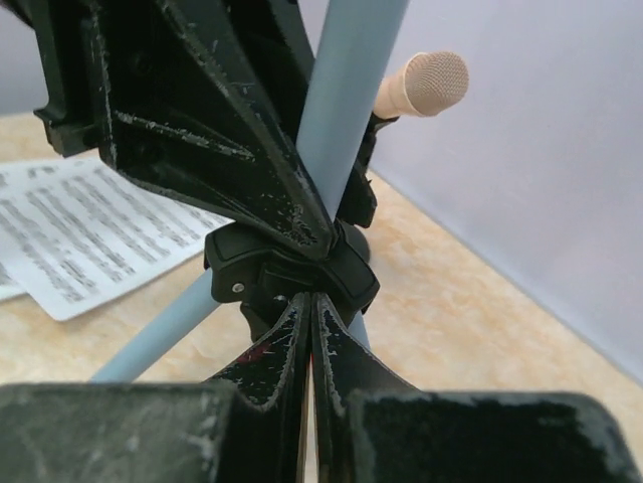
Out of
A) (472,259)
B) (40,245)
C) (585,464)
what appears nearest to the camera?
(585,464)

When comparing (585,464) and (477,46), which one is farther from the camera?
(477,46)

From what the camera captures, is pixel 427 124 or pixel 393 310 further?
pixel 427 124

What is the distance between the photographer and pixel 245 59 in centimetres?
12.1

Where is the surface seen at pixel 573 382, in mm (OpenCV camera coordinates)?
(286, 160, 488)

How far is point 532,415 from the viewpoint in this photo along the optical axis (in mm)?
33

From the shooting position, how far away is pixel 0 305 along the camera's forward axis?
1.285 feet

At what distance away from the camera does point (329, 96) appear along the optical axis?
11.6 cm

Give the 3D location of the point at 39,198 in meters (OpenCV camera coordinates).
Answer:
(-0.321, -0.049, 0.491)

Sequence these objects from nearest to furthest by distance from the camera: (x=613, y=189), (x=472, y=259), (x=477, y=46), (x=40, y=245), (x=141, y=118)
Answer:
1. (x=141, y=118)
2. (x=40, y=245)
3. (x=613, y=189)
4. (x=477, y=46)
5. (x=472, y=259)

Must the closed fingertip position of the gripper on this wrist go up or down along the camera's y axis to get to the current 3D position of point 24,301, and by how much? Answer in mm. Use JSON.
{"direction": "down", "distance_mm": 34}

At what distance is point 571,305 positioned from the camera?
566 mm

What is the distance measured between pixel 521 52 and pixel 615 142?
15.0cm

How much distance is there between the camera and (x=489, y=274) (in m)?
0.591

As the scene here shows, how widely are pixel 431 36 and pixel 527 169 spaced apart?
0.735 feet

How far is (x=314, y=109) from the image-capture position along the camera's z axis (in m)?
0.121

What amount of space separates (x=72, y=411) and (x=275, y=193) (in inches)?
4.04

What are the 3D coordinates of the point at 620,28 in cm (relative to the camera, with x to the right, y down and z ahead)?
(30.9, -21.9, 44.4)

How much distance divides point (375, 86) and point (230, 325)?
35.7cm

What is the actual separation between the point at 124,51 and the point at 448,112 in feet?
1.824

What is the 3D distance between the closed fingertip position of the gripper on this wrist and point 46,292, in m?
0.360

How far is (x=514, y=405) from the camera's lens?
0.033 meters

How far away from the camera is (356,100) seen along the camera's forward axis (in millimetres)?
117

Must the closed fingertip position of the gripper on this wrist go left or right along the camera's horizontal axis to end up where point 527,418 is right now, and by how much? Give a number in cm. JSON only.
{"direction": "right", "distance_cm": 1.9}

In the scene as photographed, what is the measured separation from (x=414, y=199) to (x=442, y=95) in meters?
0.359

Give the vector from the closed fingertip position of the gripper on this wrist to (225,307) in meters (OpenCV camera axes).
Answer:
(-0.096, 0.047, 0.301)

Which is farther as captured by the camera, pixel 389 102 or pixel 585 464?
pixel 389 102
